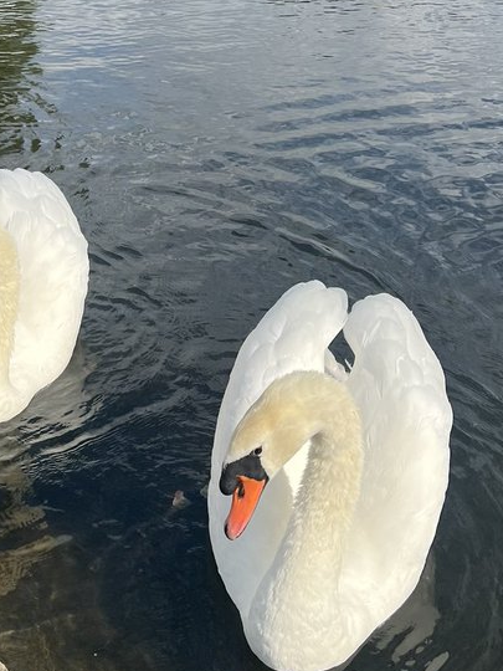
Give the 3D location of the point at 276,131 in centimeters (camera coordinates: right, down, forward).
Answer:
(18, -144, 735)

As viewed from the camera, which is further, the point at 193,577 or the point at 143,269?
the point at 143,269

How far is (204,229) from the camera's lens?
5904mm

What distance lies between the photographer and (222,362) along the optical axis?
4758mm

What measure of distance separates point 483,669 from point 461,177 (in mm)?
3884

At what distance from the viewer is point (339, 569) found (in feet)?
10.5

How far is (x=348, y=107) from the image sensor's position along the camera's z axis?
7858mm

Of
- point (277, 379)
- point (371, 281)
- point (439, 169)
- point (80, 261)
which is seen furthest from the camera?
point (439, 169)

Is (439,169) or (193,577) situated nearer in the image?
(193,577)

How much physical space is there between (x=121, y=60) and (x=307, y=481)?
6666 millimetres

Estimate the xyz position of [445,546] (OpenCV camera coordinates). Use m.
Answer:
(0.67, 0.72, 3.84)

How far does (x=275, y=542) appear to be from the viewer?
333 centimetres

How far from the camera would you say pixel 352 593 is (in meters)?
3.29

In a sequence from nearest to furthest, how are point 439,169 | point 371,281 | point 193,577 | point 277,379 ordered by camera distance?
point 277,379 < point 193,577 < point 371,281 < point 439,169

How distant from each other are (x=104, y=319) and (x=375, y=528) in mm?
2125

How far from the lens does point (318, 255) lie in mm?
5626

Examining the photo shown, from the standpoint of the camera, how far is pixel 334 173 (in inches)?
262

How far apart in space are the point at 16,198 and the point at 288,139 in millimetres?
2936

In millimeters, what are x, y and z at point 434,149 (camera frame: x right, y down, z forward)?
(1230, -1252, 7079)

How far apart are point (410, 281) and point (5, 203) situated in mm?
2081

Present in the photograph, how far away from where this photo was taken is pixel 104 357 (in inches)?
189

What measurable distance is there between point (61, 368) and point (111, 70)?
4853 mm

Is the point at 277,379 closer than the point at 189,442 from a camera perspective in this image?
Yes
